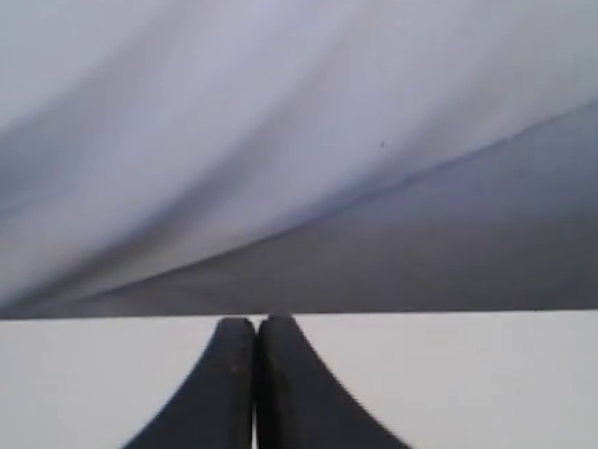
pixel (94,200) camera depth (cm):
91
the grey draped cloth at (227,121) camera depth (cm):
85
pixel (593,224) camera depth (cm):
101
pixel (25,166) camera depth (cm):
87
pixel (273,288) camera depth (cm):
104
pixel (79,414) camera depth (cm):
62
